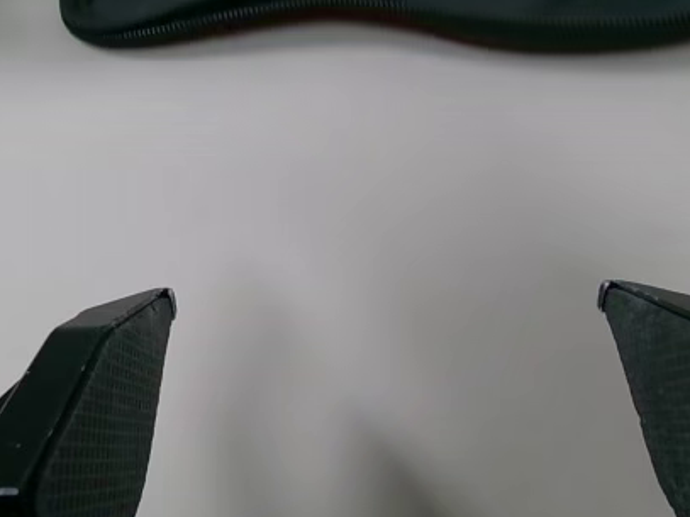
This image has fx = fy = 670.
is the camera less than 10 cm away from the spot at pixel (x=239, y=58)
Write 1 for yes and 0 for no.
0
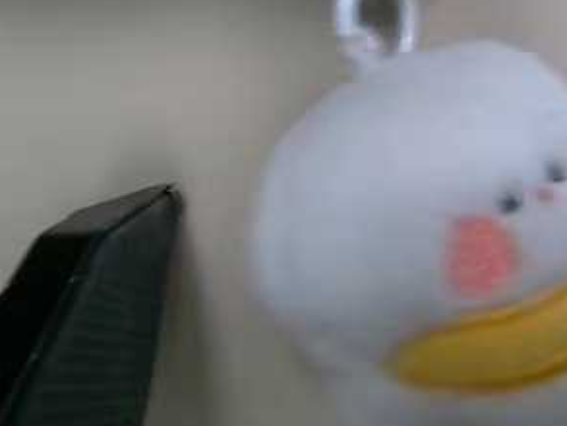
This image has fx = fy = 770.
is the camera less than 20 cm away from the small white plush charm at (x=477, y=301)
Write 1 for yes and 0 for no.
1
